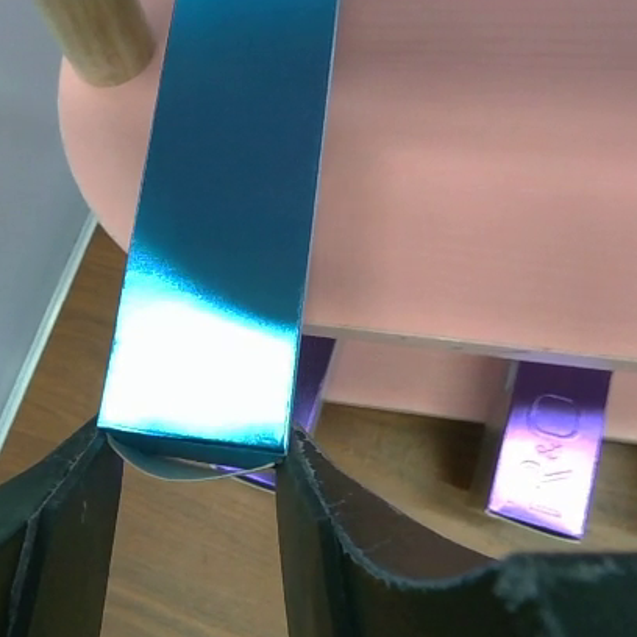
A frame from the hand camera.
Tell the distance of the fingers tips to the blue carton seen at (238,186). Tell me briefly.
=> My estimate: 2.3 inches.
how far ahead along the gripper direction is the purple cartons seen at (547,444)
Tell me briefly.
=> Close to 2.3 inches.
